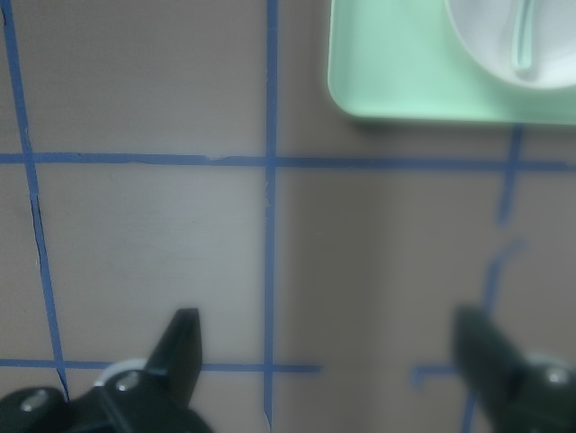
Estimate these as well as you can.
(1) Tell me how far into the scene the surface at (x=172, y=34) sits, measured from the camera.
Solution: About 0.381 metres
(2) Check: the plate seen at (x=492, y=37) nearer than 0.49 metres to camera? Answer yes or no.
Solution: Yes
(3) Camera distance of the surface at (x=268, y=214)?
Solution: About 0.429 metres
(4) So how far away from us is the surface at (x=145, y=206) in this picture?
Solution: About 0.426 metres
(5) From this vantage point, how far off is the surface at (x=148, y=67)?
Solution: About 0.389 metres
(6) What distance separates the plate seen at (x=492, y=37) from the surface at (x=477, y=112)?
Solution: About 0.068 metres
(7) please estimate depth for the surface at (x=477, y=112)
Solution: About 0.399 metres
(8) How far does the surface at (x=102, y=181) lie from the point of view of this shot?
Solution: About 0.418 metres
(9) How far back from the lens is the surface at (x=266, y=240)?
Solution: About 0.437 metres
